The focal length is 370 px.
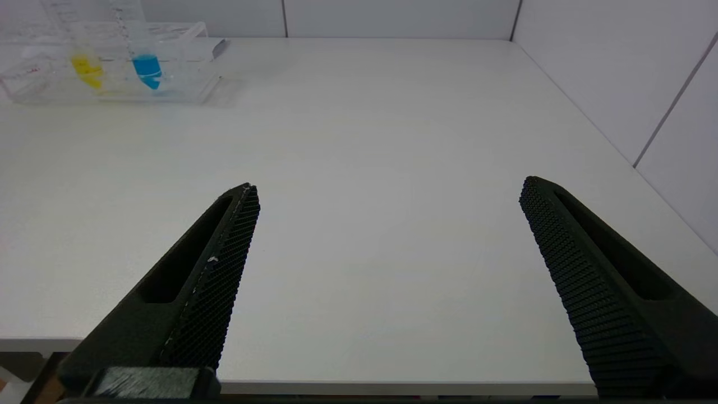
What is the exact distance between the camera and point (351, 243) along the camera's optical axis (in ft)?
1.013

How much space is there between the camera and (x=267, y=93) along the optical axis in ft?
1.697

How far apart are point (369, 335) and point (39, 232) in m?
0.302

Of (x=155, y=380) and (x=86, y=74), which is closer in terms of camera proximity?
(x=155, y=380)

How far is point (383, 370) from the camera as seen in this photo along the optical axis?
0.753 feet

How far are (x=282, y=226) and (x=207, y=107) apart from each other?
26.0 centimetres

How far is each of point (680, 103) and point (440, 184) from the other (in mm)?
221

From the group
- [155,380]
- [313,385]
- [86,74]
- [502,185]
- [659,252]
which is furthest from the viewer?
[86,74]

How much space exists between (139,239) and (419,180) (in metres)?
0.261

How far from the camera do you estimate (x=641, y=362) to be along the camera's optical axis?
67 millimetres

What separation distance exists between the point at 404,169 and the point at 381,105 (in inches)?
5.74

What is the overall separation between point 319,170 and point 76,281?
0.738 feet

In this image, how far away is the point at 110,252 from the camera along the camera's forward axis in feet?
0.986

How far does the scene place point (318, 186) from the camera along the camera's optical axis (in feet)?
1.191

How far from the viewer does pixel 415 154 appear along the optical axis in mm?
403

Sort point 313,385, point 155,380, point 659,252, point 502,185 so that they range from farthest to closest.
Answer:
1. point 502,185
2. point 659,252
3. point 313,385
4. point 155,380

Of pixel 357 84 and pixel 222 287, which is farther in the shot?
pixel 357 84

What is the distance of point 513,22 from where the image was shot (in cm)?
66.4

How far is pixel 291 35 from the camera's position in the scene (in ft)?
2.269

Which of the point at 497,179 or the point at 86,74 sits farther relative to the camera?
the point at 86,74

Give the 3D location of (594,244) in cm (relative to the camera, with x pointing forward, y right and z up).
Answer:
(8.6, 5.5, -0.9)

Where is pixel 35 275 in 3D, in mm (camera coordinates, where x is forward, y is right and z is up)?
(282, -254, -54)

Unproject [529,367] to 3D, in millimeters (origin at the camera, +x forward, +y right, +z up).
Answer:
(231, 107, -102)
